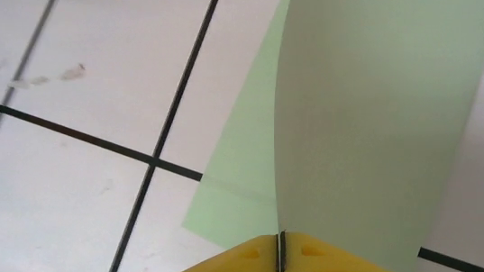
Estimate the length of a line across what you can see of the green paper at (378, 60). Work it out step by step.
True size ≈ 8.8 cm
Edges: (284, 30), (474, 92)
Apparent size = sqrt((474 - 284)^2 + (92 - 30)^2) = 200 px
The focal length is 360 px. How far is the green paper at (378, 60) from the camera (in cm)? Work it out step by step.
Distance from the camera = focal length * true size / apparent size = 360 * 8.8 / 200 = 15.8 cm
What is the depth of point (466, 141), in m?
0.145
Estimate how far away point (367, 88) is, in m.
0.156
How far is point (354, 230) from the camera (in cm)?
14.4
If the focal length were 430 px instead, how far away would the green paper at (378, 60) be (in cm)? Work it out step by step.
Distance from the camera = focal length * true size / apparent size = 430 * 8.8 / 200 = 18.9 cm
